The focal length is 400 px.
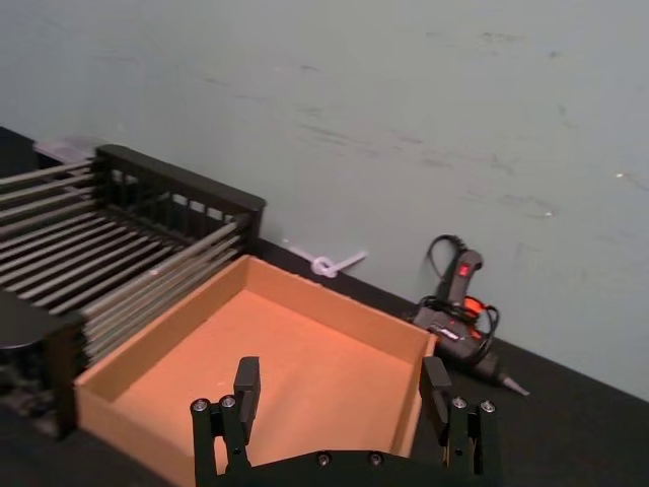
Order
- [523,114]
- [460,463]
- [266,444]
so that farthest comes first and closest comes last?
[523,114] > [266,444] > [460,463]

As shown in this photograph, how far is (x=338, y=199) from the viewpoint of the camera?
1.520ft

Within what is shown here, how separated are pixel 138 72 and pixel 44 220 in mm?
235

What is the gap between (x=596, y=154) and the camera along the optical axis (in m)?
0.339

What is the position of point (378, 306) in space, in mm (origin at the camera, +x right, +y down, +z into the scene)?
(58, 65, 451)

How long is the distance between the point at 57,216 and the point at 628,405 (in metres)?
0.615

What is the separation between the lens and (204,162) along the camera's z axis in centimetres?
52.7

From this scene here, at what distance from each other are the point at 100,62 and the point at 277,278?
1.343 feet

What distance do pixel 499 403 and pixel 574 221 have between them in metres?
0.180

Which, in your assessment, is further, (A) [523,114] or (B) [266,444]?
(A) [523,114]

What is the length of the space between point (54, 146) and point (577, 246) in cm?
62.6

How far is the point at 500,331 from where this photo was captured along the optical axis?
1.445 ft

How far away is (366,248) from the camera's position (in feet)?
1.549

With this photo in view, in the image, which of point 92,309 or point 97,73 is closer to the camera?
point 92,309

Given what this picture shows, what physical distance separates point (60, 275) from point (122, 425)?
0.201m

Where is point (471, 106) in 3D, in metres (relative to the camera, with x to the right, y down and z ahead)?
(0.133, -0.132, 0.367)

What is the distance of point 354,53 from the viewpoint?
0.395m

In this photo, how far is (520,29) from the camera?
330 mm

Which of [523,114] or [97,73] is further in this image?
[97,73]

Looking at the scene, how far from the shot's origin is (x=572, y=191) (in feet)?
1.171

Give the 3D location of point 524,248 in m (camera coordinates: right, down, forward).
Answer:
(0.196, -0.001, 0.394)

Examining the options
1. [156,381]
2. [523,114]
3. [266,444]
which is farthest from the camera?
[523,114]

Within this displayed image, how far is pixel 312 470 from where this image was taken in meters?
0.117
